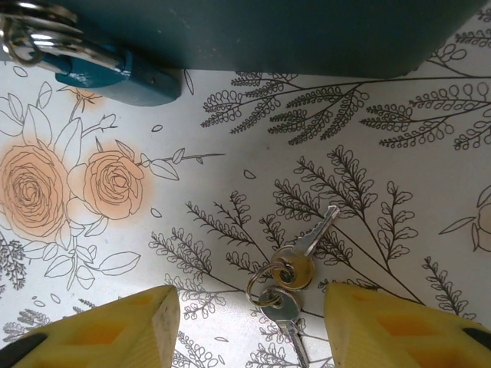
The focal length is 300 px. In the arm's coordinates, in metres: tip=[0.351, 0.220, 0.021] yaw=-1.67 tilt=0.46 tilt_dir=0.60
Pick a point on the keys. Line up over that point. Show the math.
Keys: at (291, 274)
Where the gripper would land: (257, 288)
Offset right in the picture ~ 0.011 m
Offset up in the picture ~ 0.007 m
Picture right, in the arm's axes = (cos(yaw), sin(yaw)) = (cos(-1.67), sin(-1.67)) = (-0.099, -0.995)
Picture up, in the arm's axes = (-sin(yaw), cos(yaw)) = (0.995, -0.099)
Move = offset right * picture right + offset up * picture up = 0.011 * (-0.099, -0.995) + 0.007 * (0.995, -0.099) = (0.006, -0.012) m
Goal = tip + move = (0.351, 0.220) + (0.006, -0.012) = (0.357, 0.208) m
Length of the move = sqrt(0.006**2 + (-0.012)**2) = 0.013 m
Lined up to begin with (within 0.02 m)? 0.013 < 0.02, so yes
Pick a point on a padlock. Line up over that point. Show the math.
Padlock: at (116, 73)
Where the gripper would land: (257, 288)
Offset right in the picture ~ -0.028 m
Offset up in the picture ~ 0.066 m
Picture right, in the arm's axes = (cos(yaw), sin(yaw)) = (cos(-1.67), sin(-1.67)) = (-0.099, -0.995)
Picture up, in the arm's axes = (-sin(yaw), cos(yaw)) = (0.995, -0.099)
Move = offset right * picture right + offset up * picture up = -0.028 * (-0.099, -0.995) + 0.066 * (0.995, -0.099) = (0.068, 0.021) m
Goal = tip + move = (0.351, 0.220) + (0.068, 0.021) = (0.419, 0.241) m
Length of the move = sqrt(0.068**2 + 0.021**2) = 0.071 m
Lined up to begin with (within 0.02 m)? 0.071 >= 0.02, so no
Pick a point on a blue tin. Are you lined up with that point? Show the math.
Blue tin: at (307, 31)
Where the gripper would land: (257, 288)
Offset right in the picture ~ 0.020 m
Offset up in the picture ~ 0.068 m
Picture right, in the arm's axes = (cos(yaw), sin(yaw)) = (cos(-1.67), sin(-1.67)) = (-0.099, -0.995)
Picture up, in the arm's axes = (-sin(yaw), cos(yaw)) = (0.995, -0.099)
Move = offset right * picture right + offset up * picture up = 0.020 * (-0.099, -0.995) + 0.068 * (0.995, -0.099) = (0.066, -0.027) m
Goal = tip + move = (0.351, 0.220) + (0.066, -0.027) = (0.417, 0.193) m
Length of the move = sqrt(0.066**2 + (-0.027)**2) = 0.071 m
Lined up (within 0.02 m)? 0.071 >= 0.02, so no
